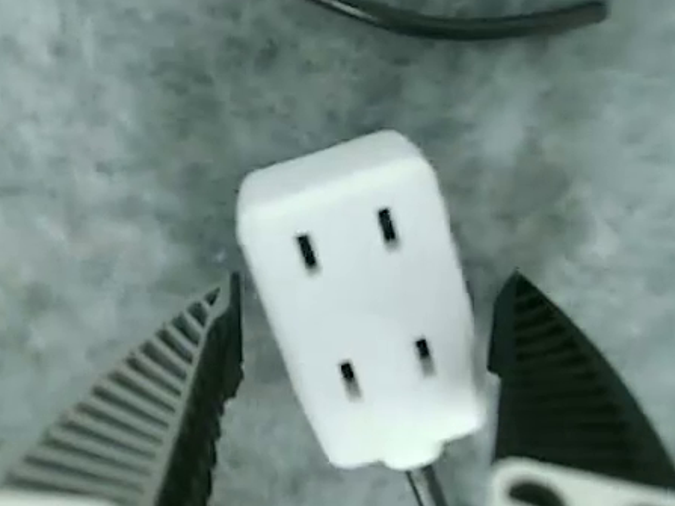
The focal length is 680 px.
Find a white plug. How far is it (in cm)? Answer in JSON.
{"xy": [343, 225], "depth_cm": 9.6}
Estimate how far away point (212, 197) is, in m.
0.117
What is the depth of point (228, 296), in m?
0.111
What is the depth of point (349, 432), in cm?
10.7
